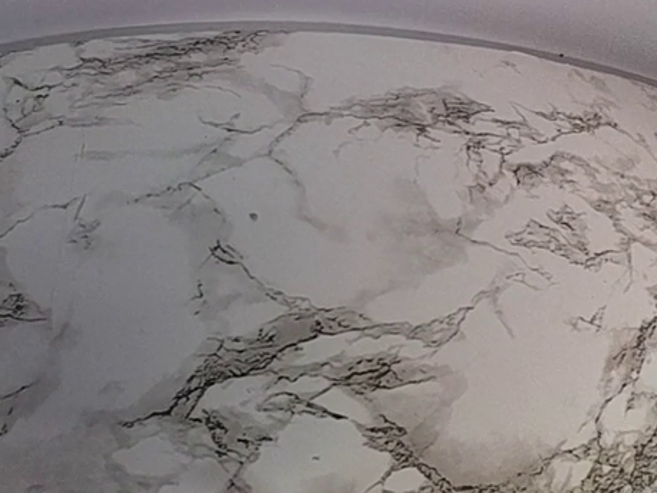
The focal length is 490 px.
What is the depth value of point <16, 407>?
14.7cm
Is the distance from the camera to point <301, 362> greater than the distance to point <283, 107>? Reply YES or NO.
NO
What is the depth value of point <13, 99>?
20.9cm
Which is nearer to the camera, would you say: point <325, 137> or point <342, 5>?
point <325, 137>
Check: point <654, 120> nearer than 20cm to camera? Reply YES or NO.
NO
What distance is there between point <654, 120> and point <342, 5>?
30.9cm
